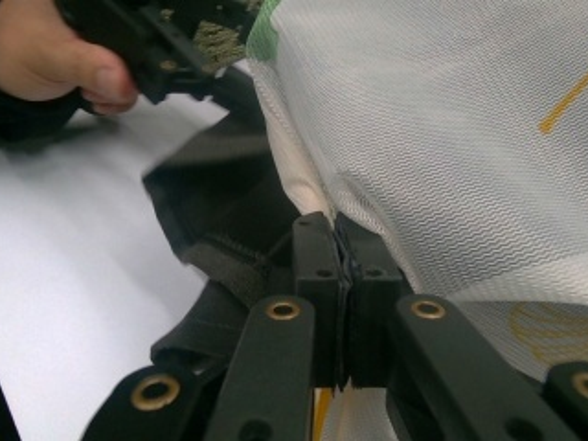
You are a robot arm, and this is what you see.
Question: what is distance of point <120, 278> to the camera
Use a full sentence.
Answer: Relative to the camera, point <120, 278> sits at a depth of 227 millimeters.

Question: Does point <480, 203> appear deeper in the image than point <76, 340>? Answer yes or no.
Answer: no

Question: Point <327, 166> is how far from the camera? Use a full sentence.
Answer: The range from the camera to point <327, 166> is 119 millimeters.

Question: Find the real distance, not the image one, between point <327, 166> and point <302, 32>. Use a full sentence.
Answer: The actual distance between point <327, 166> and point <302, 32> is close to 59 millimeters.

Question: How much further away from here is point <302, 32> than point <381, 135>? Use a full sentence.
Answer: The extra depth of point <302, 32> over point <381, 135> is 35 millimeters.

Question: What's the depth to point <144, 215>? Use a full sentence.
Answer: The scene depth at point <144, 215> is 257 millimeters.

